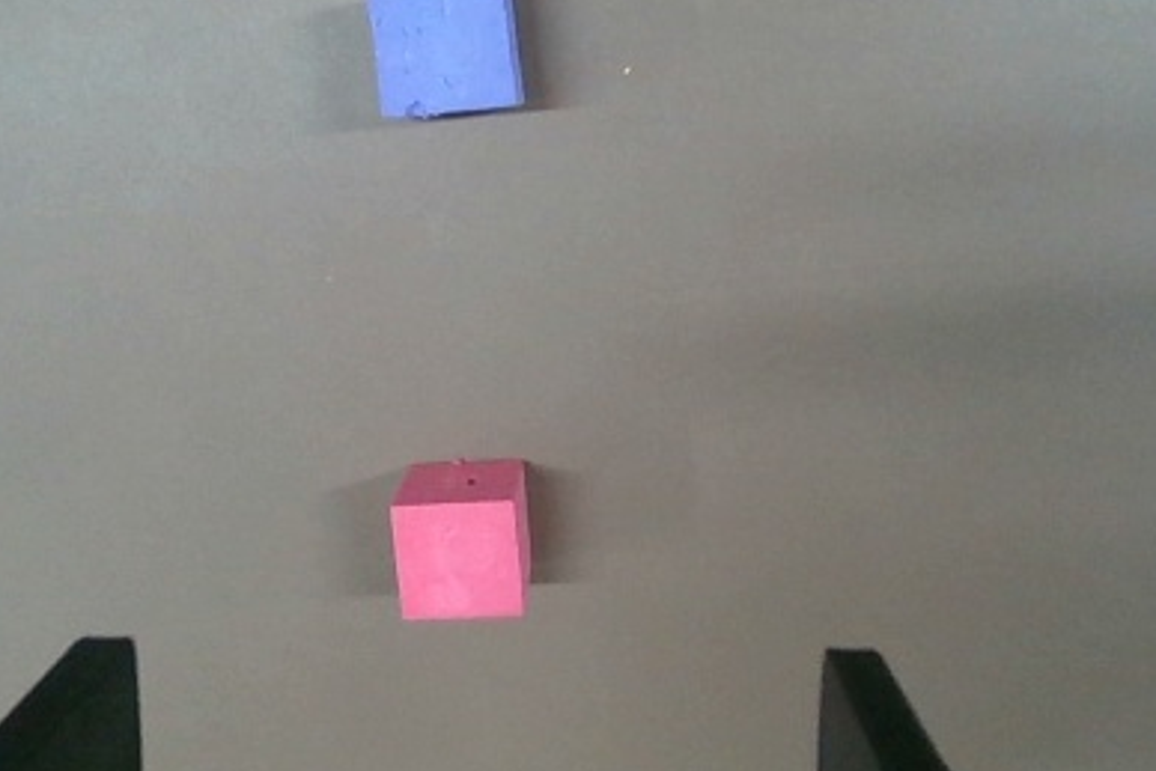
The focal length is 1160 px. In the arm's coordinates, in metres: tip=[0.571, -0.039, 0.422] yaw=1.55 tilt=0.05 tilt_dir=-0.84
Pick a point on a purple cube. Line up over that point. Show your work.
Purple cube: at (445, 43)
Where the gripper would land: (568, 295)
Offset right in the picture ≈ -0.051 m
Offset up in the picture ≈ 0.123 m
Picture right, in the arm's axes = (cos(yaw), sin(yaw)) = (cos(1.55), sin(1.55)) = (0.021, 1.000)
Picture up, in the arm's axes = (-sin(yaw), cos(yaw)) = (-1.000, 0.021)
Move = offset right × picture right + offset up × picture up = -0.051 × (0.021, 1.000) + 0.123 × (-1.000, 0.021) = (-0.124, -0.048) m
Goal = tip + move = (0.571, -0.039) + (-0.124, -0.048) = (0.447, -0.087) m
Distance to move = √((-0.124)² + (-0.048)²) = 0.133 m
Lined up to begin with (within 0.02 m)? 0.133 ≥ 0.02, so no
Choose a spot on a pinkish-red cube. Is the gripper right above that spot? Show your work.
Pinkish-red cube: at (463, 540)
Where the gripper would land: (568, 295)
Offset right in the picture ≈ -0.051 m
Offset up in the picture ≈ -0.110 m
Picture right, in the arm's axes = (cos(yaw), sin(yaw)) = (cos(1.55), sin(1.55)) = (0.021, 1.000)
Picture up, in the arm's axes = (-sin(yaw), cos(yaw)) = (-1.000, 0.021)
Move = offset right × picture right + offset up × picture up = -0.051 × (0.021, 1.000) + (-0.110) × (-1.000, 0.021) = (0.109, -0.053) m
Goal = tip + move = (0.571, -0.039) + (0.109, -0.053) = (0.680, -0.092) m
Distance to move = √(0.109² + (-0.053)²) = 0.121 m
Lined up (within 0.02 m)? 0.121 ≥ 0.02, so no
